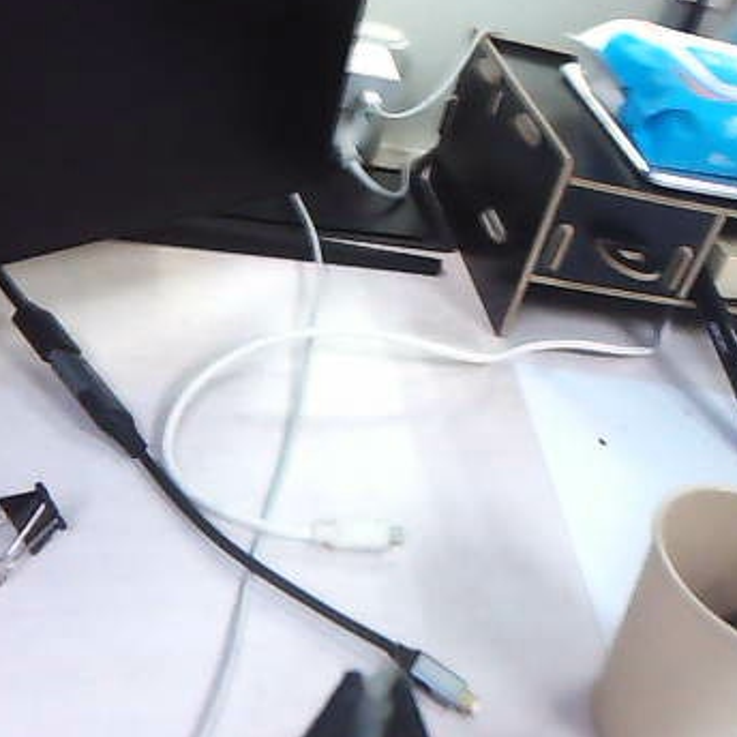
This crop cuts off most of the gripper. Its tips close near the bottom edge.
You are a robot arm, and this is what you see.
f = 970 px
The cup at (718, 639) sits 0.31 meters from the camera.
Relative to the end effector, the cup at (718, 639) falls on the right.
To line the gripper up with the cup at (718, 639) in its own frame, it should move 0.08 meters right and 0.16 meters down.
